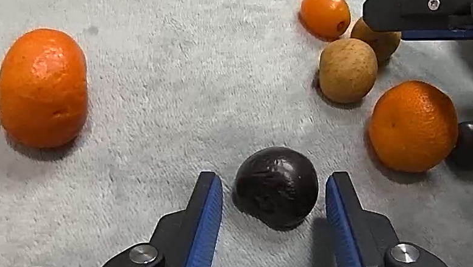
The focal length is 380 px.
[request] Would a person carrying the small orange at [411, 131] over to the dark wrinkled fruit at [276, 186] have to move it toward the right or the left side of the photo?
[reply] left
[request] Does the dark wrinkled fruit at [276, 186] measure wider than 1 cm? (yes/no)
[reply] Yes.
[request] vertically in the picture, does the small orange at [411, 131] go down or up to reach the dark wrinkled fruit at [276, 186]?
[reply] down
